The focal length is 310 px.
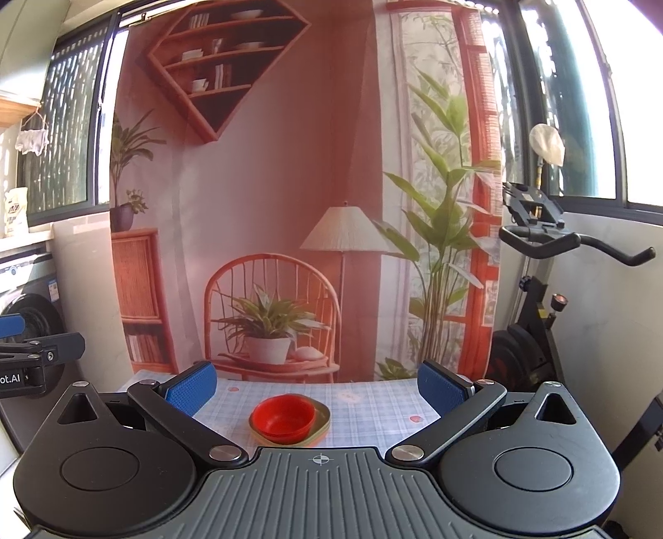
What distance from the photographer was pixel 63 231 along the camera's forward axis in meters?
1.16

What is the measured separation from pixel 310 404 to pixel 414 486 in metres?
0.57

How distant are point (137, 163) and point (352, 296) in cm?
78.8

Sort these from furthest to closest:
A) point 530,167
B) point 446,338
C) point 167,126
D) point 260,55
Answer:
1. point 530,167
2. point 446,338
3. point 167,126
4. point 260,55

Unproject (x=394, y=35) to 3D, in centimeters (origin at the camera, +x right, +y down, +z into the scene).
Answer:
(23.6, -77.4, 68.6)

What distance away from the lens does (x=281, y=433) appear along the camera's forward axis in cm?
55.5

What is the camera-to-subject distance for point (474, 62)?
2.307 feet

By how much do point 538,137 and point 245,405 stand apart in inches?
59.44

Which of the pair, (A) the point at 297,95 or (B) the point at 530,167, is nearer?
(A) the point at 297,95

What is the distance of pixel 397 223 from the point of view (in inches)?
32.98

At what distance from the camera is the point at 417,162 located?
792mm

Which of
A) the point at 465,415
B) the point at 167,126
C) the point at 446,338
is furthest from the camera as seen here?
the point at 446,338

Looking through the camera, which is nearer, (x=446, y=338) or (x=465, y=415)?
(x=465, y=415)

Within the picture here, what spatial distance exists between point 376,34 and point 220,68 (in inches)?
18.89

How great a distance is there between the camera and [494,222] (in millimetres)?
827

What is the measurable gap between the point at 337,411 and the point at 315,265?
0.40 m

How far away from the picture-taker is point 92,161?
1200 mm

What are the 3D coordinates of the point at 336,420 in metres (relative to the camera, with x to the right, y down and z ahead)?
(0.042, 0.287, 0.640)

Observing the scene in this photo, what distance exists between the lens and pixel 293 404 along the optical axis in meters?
0.60

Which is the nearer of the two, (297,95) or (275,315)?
(297,95)

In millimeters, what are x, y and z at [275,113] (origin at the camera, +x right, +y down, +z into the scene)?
(-115, -488, 761)

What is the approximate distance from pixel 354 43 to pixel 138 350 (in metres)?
1.22

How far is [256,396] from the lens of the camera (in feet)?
2.40
